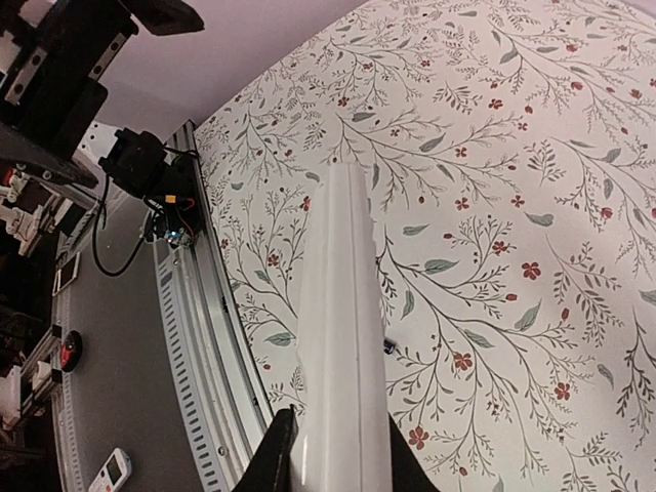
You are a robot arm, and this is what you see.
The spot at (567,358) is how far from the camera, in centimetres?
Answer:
22.1
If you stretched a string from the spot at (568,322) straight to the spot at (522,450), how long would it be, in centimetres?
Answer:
10.8
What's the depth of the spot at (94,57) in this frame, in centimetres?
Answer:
17.0
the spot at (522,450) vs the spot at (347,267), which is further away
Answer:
spot at (522,450)
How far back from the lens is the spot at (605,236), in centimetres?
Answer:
23.9
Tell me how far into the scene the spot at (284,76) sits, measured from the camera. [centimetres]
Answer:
56.2
